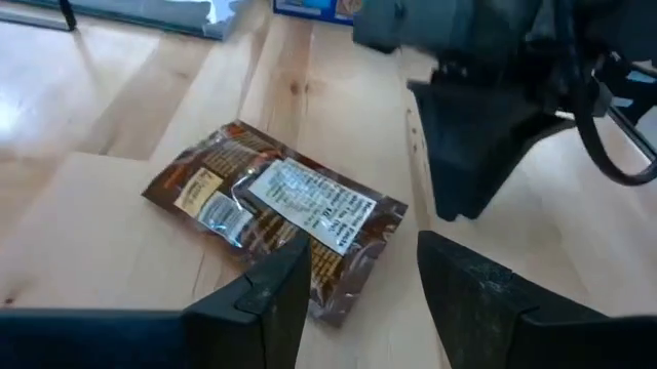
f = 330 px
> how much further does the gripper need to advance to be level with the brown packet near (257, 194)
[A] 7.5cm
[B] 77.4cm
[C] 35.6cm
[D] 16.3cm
A
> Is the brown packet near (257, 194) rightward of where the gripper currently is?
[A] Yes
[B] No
B
